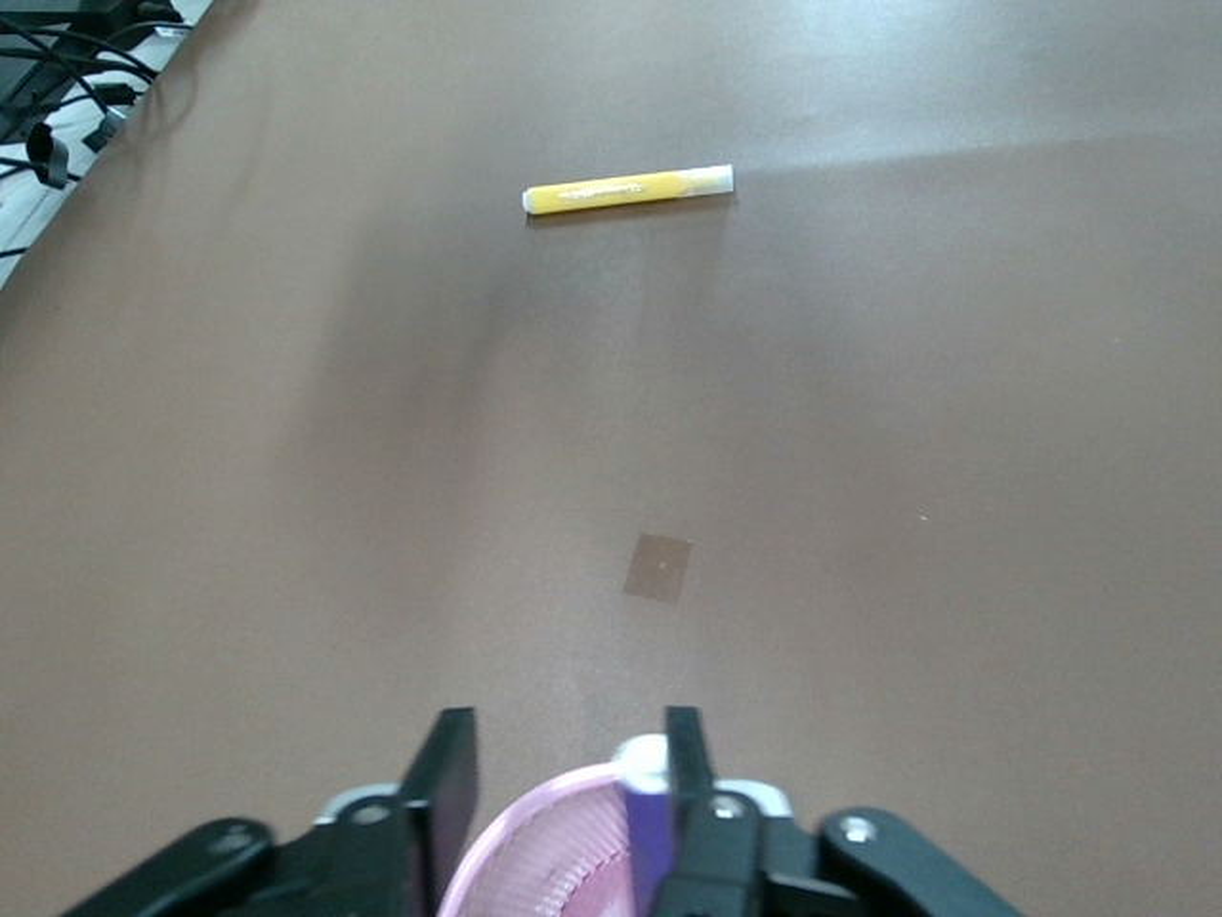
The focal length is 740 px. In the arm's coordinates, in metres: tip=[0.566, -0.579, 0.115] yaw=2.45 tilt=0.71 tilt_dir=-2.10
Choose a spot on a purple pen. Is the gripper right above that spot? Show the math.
Purple pen: pixel (648, 843)
Spot straight below the gripper: (596, 778)
Gap right in the picture ≈ 0.014 m
Gap up in the picture ≈ -0.017 m
Picture right, in the arm's axes = (cos(yaw), sin(yaw)) = (cos(2.45), sin(2.45)) = (-0.770, 0.638)
Picture up, in the arm's axes = (-sin(yaw), cos(yaw)) = (-0.638, -0.770)
Move = gap right · picture right + gap up · picture up = 0.014 · (-0.770, 0.638) + (-0.017) · (-0.638, -0.770) = (0.000, 0.022) m
Goal = tip + move = (0.566, -0.579) + (0.000, 0.022) = (0.566, -0.557) m
Length of the move = √(0.000² + 0.022²) = 0.022 m
Lined up (within 0.02 m)? 0.022 ≥ 0.02, so no
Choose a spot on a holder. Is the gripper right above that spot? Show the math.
Holder: pixel (554, 860)
Spot straight below the gripper: (596, 778)
Gap right in the picture ≈ -0.013 m
Gap up in the picture ≈ -0.017 m
Picture right, in the arm's axes = (cos(yaw), sin(yaw)) = (cos(2.45), sin(2.45)) = (-0.770, 0.638)
Picture up, in the arm's axes = (-sin(yaw), cos(yaw)) = (-0.638, -0.770)
Move = gap right · picture right + gap up · picture up = -0.013 · (-0.770, 0.638) + (-0.017) · (-0.638, -0.770) = (0.021, 0.005) m
Goal = tip + move = (0.566, -0.579) + (0.021, 0.005) = (0.587, -0.574) m
Length of the move = √(0.021² + 0.005²) = 0.022 m
Lined up (within 0.02 m)? 0.022 ≥ 0.02, so no
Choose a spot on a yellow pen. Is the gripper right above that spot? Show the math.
Yellow pen: pixel (629, 190)
Spot straight below the gripper: (596, 778)
Gap right in the picture ≈ 0.006 m
Gap up in the picture ≈ 0.366 m
Picture right, in the arm's axes = (cos(yaw), sin(yaw)) = (cos(2.45), sin(2.45)) = (-0.770, 0.638)
Picture up, in the arm's axes = (-sin(yaw), cos(yaw)) = (-0.638, -0.770)
Move = gap right · picture right + gap up · picture up = 0.006 · (-0.770, 0.638) + 0.366 · (-0.638, -0.770) = (-0.238, -0.278) m
Goal = tip + move = (0.566, -0.579) + (-0.238, -0.278) = (0.328, -0.857) m
Length of the move = √((-0.238)² + (-0.278)²) = 0.366 m
Lined up (within 0.02 m)? 0.366 ≥ 0.02, so no
